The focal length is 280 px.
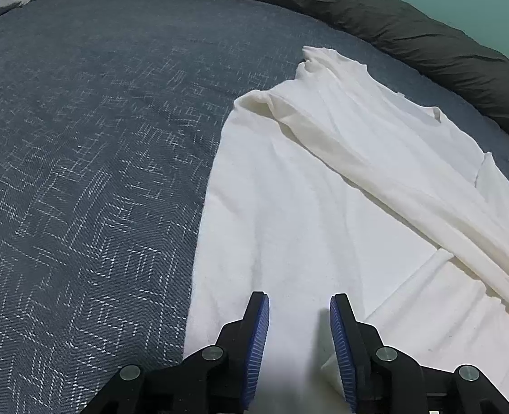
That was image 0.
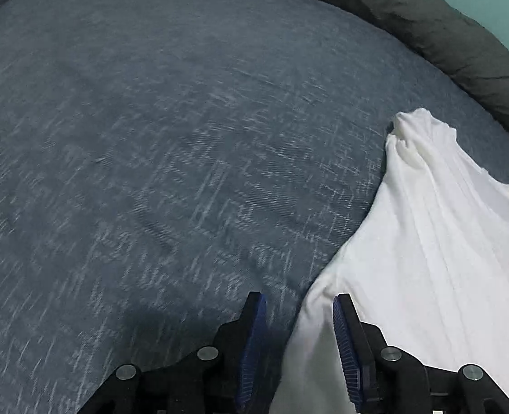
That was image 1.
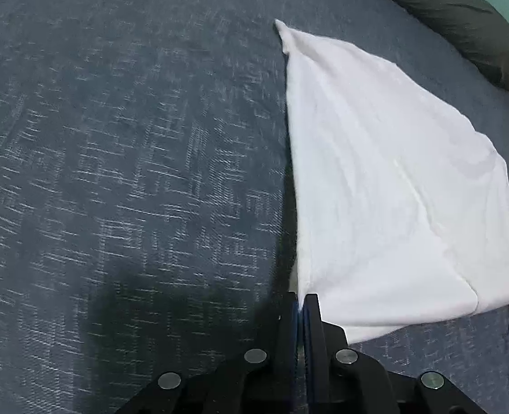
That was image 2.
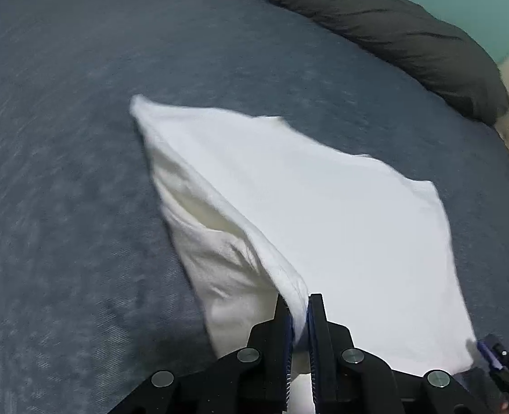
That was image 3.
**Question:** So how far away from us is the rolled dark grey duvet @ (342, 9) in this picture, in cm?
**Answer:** about 59.7 cm

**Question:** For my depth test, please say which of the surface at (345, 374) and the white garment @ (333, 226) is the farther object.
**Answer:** the white garment @ (333, 226)

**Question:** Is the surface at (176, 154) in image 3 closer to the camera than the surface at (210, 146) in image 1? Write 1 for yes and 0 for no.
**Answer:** 0

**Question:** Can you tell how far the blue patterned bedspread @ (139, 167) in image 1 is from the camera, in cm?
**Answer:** about 15.3 cm

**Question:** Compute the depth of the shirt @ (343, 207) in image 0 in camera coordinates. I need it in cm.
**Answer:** about 16.6 cm

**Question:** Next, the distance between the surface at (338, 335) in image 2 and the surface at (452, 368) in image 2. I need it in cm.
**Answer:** about 17.9 cm

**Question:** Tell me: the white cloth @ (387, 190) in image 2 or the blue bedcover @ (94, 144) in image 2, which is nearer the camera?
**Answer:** the blue bedcover

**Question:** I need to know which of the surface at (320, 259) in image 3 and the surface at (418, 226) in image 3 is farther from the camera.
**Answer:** the surface at (418, 226) in image 3

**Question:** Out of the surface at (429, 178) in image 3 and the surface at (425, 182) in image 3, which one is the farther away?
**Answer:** the surface at (429, 178) in image 3

